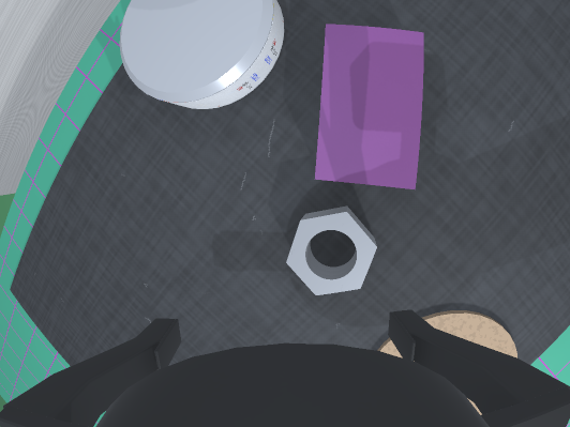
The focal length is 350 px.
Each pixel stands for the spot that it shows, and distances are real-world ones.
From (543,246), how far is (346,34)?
0.157 m

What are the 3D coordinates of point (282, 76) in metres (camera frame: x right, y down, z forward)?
(-0.001, -0.073, 0.173)

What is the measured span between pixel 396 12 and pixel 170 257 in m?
0.192

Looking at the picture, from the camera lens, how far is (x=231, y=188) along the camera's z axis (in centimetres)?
18.8

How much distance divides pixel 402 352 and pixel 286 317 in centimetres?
9.8

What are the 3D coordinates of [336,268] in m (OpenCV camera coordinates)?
(0.028, 0.029, 0.181)

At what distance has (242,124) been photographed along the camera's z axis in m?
0.181

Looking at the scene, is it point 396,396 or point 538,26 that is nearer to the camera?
point 396,396

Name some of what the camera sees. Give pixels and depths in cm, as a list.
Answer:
- block (371,106): 14.0 cm
- nut (323,273): 17.2 cm
- can (201,31): 14.2 cm

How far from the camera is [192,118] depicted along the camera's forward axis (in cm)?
18.6

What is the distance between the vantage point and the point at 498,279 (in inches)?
6.60

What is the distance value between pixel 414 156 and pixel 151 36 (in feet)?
0.449

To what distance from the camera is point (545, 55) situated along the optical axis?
14.2 centimetres

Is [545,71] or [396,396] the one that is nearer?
[396,396]

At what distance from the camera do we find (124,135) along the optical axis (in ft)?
0.643

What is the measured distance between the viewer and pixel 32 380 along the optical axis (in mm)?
264

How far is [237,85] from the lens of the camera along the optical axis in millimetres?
154

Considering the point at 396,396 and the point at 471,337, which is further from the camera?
the point at 471,337
